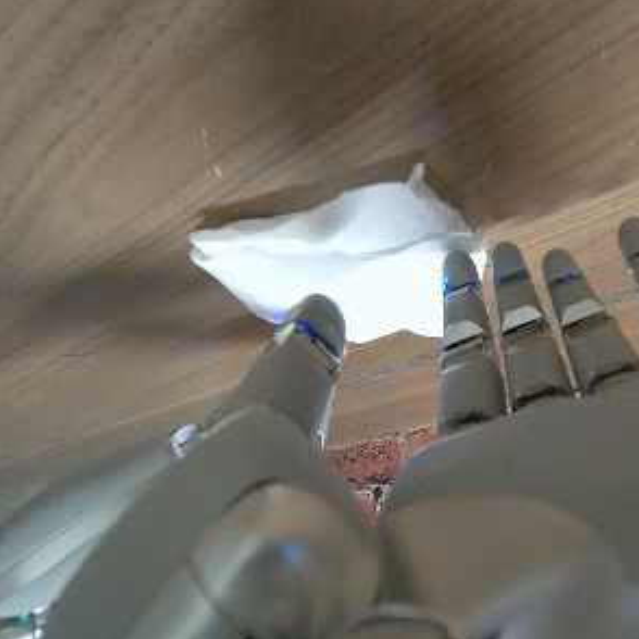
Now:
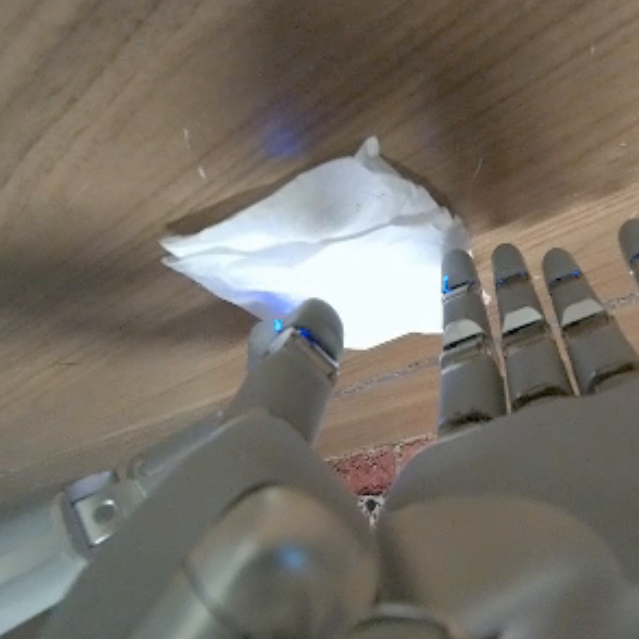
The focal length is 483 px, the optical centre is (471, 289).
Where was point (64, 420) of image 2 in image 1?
[76, 408]
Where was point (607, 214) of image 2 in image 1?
[614, 211]
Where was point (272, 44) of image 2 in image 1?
[291, 48]
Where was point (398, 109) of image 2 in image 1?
[413, 110]
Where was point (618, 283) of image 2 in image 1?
[618, 280]
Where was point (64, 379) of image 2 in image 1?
[77, 368]
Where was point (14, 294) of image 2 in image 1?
[32, 287]
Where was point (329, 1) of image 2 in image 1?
[347, 7]
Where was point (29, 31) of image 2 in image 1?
[56, 36]
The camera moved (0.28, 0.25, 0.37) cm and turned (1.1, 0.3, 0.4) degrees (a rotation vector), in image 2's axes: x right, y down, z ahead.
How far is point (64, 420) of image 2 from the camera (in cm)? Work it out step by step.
Same point in image 1: (76, 408)
Lens distortion: small, but non-square pixels can throw off triangulation
Depth: about 39.0 cm
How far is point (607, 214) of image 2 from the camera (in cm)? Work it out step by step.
Same point in image 1: (614, 211)
Lens distortion: small, but non-square pixels can throw off triangulation
Depth: about 22.6 cm
